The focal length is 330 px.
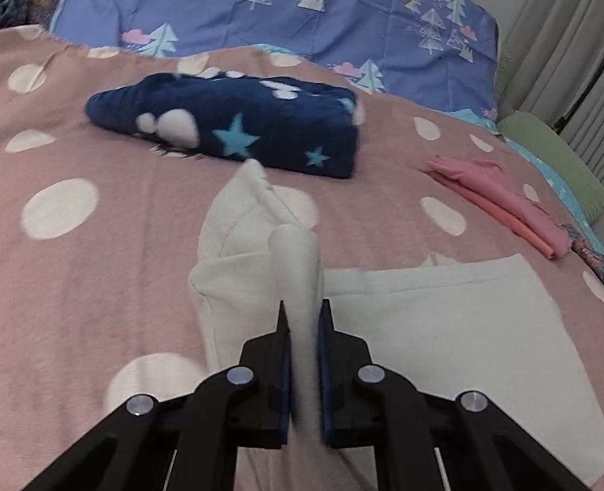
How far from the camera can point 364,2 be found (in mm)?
813

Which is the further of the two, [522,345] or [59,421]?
[522,345]

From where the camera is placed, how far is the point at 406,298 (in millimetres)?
271

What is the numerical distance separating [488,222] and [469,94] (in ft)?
2.777

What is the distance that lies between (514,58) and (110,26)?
1.672 metres

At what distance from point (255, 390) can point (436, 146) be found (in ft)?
2.192

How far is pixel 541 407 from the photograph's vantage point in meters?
0.221

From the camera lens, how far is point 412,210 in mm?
359

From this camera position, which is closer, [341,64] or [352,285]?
[352,285]

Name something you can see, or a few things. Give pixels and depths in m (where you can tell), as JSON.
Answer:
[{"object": "pink garment", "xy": [500, 200], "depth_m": 0.458}, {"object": "white garment", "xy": [252, 243]}, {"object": "pink spotted bedspread", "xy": [14, 286]}, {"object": "folded navy star blanket", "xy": [230, 124], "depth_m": 0.364}]

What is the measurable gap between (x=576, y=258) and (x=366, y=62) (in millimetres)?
786

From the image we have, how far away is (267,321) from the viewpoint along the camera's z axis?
5.31 inches

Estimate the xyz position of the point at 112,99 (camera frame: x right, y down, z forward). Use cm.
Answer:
(-25.2, -18.8, 35.6)

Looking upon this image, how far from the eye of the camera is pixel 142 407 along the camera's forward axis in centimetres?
6.6

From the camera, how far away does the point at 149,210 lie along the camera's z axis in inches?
9.68

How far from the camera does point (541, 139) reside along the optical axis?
0.977 meters

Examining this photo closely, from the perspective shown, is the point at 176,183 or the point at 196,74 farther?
the point at 196,74

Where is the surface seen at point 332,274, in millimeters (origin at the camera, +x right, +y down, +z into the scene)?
(24, 23, 263)
